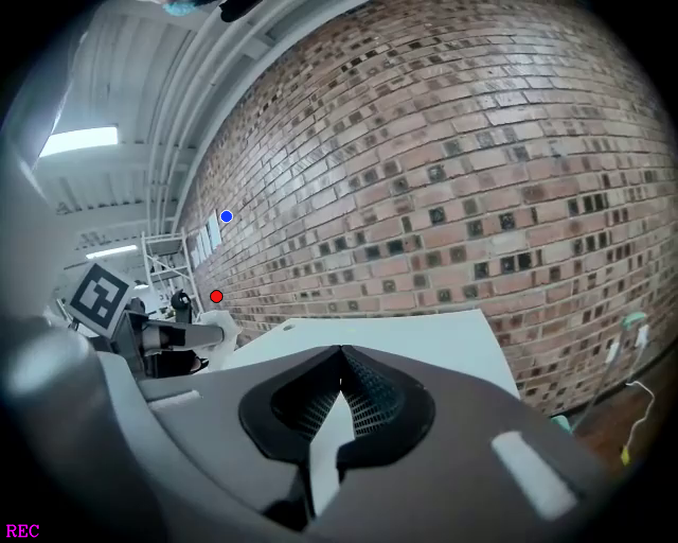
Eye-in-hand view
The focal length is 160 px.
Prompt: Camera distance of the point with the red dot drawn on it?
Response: 139.2 centimetres.

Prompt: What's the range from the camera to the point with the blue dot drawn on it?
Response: 99.0 centimetres.

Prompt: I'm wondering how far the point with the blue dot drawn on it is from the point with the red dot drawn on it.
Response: 90.5 centimetres.

